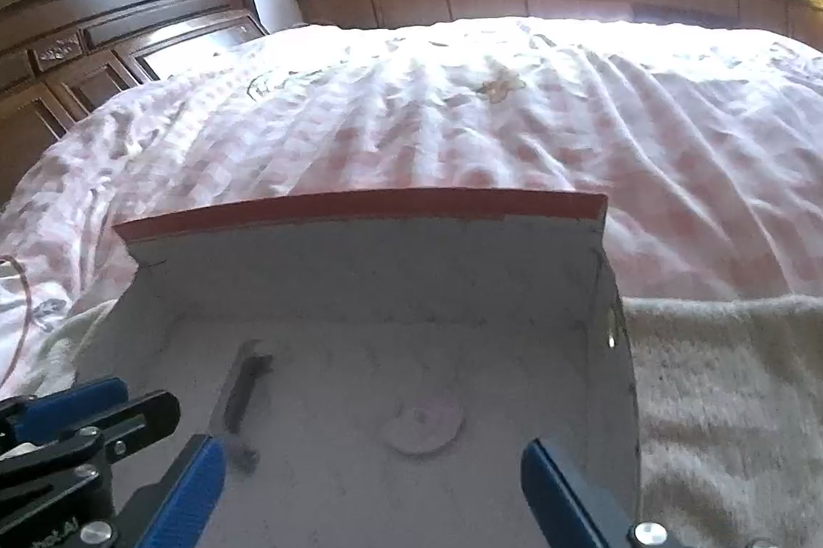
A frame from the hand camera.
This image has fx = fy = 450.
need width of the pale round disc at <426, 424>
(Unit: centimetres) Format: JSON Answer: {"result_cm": 3.8}
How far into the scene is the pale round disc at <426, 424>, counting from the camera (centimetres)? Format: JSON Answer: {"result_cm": 20.5}
